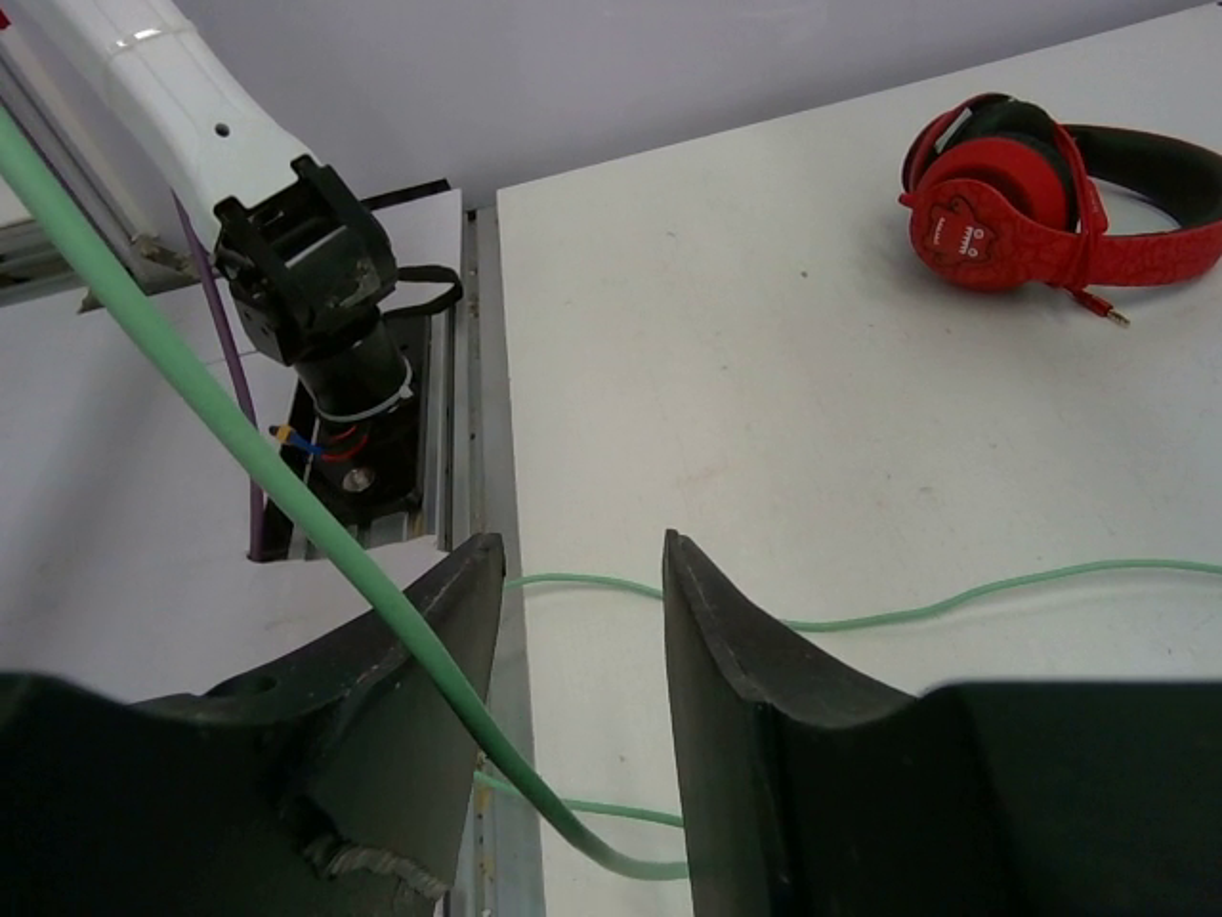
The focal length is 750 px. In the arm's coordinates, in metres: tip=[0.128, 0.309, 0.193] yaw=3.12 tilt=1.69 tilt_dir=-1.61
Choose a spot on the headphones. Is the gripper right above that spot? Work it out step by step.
Headphones: pixel (1003, 201)
Spot straight below the gripper: (681, 865)
Error right in the image ≈ 0.199 m
Error up in the image ≈ 0.289 m
Image right, in the arm's axes = (cos(yaw), sin(yaw)) = (cos(3.12), sin(3.12)) = (-1.000, 0.022)
Image up, in the arm's axes = (-sin(yaw), cos(yaw)) = (-0.022, -1.000)
Move = error right × image right + error up × image up = 0.199 × (-1.000, 0.022) + 0.289 × (-0.022, -1.000) = (-0.205, -0.285) m
New position = tip + move = (0.128, 0.309) + (-0.205, -0.285) = (-0.077, 0.024) m
Distance to move = √((-0.205)² + (-0.285)²) = 0.351 m
Lined up (within 0.02 m)? 0.351 ≥ 0.02, so no
